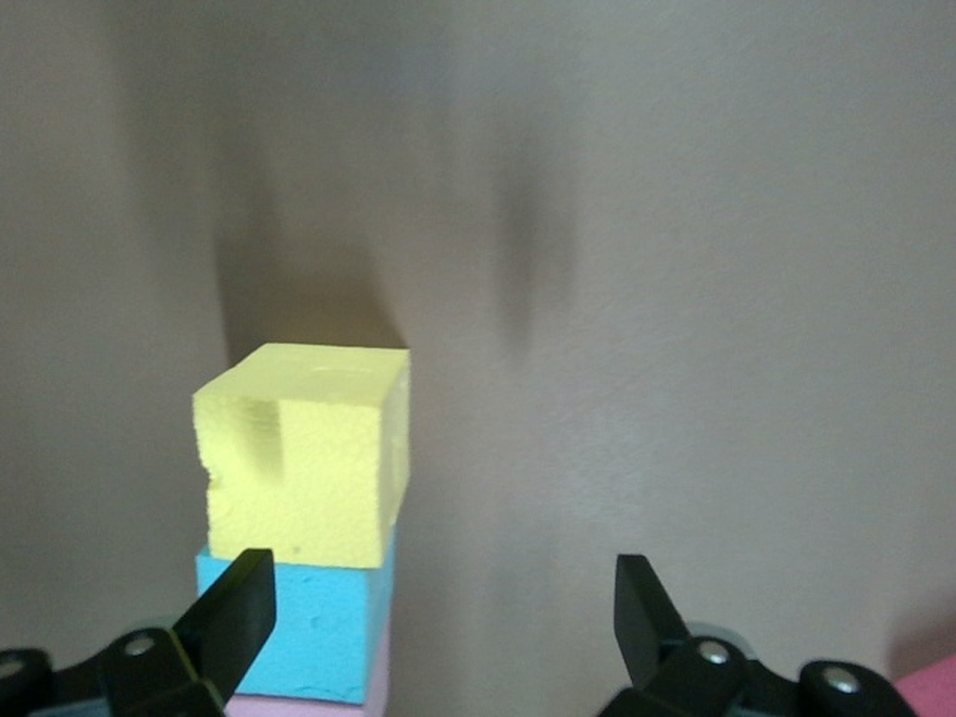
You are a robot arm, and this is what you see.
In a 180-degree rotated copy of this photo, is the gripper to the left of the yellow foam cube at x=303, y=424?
Yes
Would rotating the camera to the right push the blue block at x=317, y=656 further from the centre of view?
Yes
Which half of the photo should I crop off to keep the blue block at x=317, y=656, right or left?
Right
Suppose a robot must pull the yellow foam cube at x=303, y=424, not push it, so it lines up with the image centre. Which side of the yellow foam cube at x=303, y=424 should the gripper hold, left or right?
Right
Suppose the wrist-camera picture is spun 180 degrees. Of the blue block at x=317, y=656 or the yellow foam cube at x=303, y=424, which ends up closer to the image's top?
The blue block
